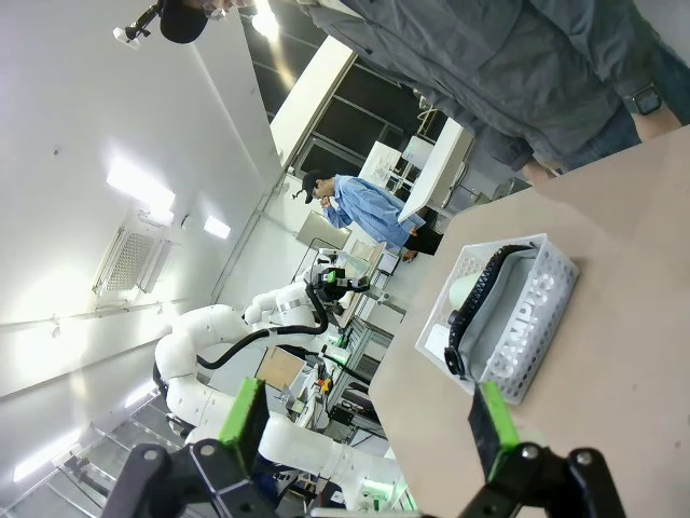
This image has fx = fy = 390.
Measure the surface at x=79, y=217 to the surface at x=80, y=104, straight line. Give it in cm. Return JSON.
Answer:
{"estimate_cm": 70.5}
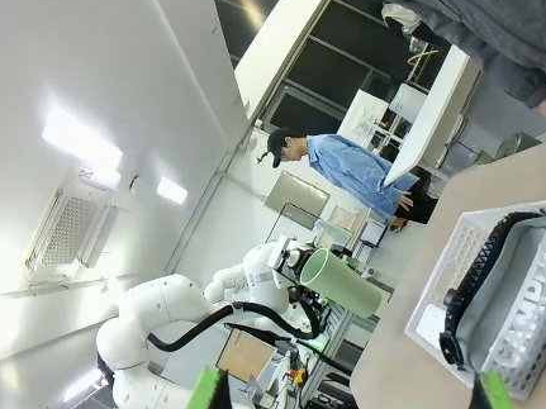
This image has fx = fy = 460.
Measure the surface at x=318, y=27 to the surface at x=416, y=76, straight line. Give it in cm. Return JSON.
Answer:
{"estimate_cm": 129.5}
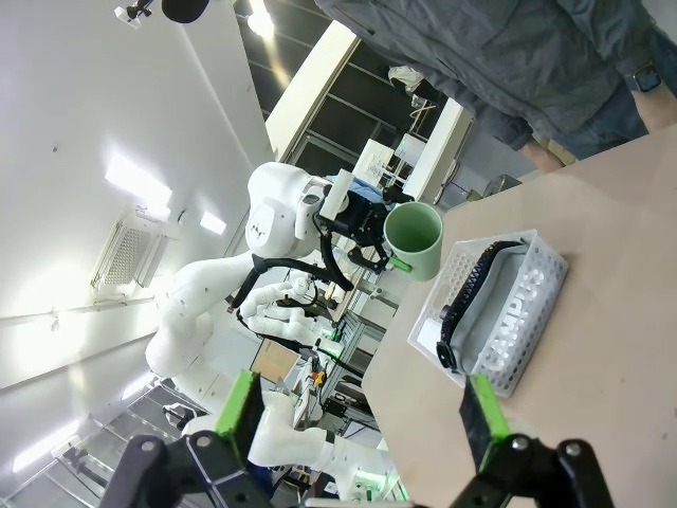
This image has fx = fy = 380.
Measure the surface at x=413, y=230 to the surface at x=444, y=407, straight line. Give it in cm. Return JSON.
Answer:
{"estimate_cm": 29.7}
